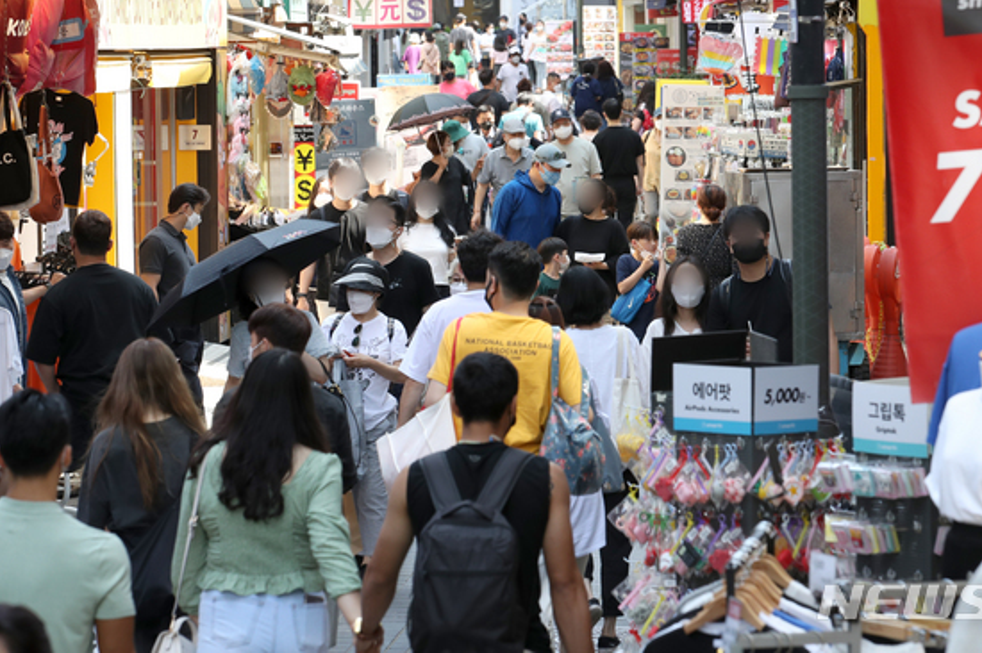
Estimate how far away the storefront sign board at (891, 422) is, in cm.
1020.3
